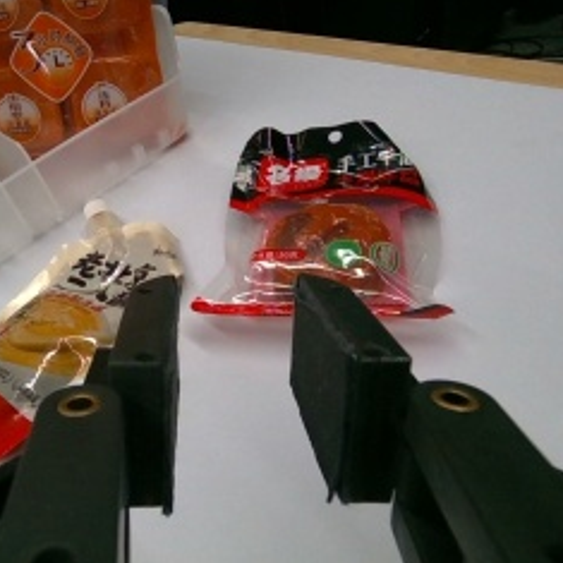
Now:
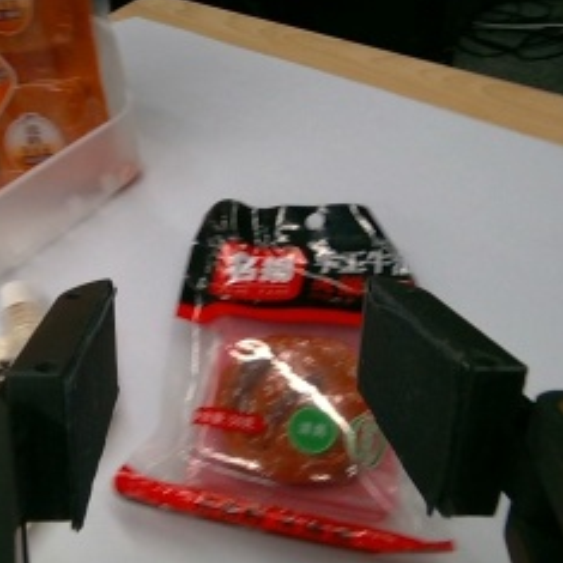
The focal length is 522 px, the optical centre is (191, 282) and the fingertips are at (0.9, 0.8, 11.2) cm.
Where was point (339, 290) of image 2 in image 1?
[357, 179]
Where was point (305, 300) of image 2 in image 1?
[331, 186]
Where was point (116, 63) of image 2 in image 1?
[169, 40]
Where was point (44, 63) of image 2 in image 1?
[114, 42]
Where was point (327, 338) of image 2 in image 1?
[350, 205]
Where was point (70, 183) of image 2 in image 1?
[133, 134]
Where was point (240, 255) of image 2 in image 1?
[277, 166]
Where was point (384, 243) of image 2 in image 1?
[390, 145]
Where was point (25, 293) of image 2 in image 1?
[105, 205]
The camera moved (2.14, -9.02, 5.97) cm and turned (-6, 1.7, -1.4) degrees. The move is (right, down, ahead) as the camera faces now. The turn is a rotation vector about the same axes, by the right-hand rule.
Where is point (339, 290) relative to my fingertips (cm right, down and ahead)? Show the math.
Match in image 1: (357, 179)
Lens distortion: small
With the camera's turn undone = (357, 179) rotated by (6, -1.7, 1.4) degrees = (347, 126)
Disparity in y = 126 - 290 = -164 px
Pixels from centre = 126 - 282 = -156 px
Depth = (focal length · move down - pixels from centre · move ahead) / disparity = (522 · (-9.02) - (-156) · 5.97) / (-164) = (-4708.44 - (-931.32)) / (-164) = -3777.12 / (-164) = 23.0 cm
Right of the camera = (x - centre x) · depth / focal length = (339 - 191) · 23.0 / 522 = 6.5 cm
Down from the camera = (y - centre y) · depth / focal length = (290 - 282) · 23.0 / 522 = 0.4 cm
Offset = (right, down, depth) - fingertips = (6.5, 0.4, 23.0) - (0.9, 0.8, 11.2) = (5.6, -0.4, 11.8) cm
If I closed now, would that point be between the fingertips? no
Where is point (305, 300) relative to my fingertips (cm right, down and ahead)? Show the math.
Match in image 1: (331, 186)
Lens distortion: small
With the camera's turn undone = (331, 186) rotated by (6, -1.7, 1.4) degrees = (321, 133)
Disparity in y = 133 - 300 = -167 px
Pixels from centre = 133 - 282 = -149 px
Depth = (focal length · move down - pixels from centre · move ahead) / disparity = (522 · (-9.02) - (-149) · 5.97) / (-167) = (-4708.44 - (-889.53)) / (-167) = -3818.91 / (-167) = 22.9 cm
Right of the camera = (x - centre x) · depth / focal length = (305 - 191) · 22.9 / 522 = 5.0 cm
Down from the camera = (y - centre y) · depth / focal length = (300 - 282) · 22.9 / 522 = 0.8 cm
Offset = (right, down, depth) - fingertips = (5.0, 0.8, 22.9) - (0.9, 0.8, 11.2) = (4.1, 0.0, 11.7) cm
If I closed now, would that point be between the fingertips? no
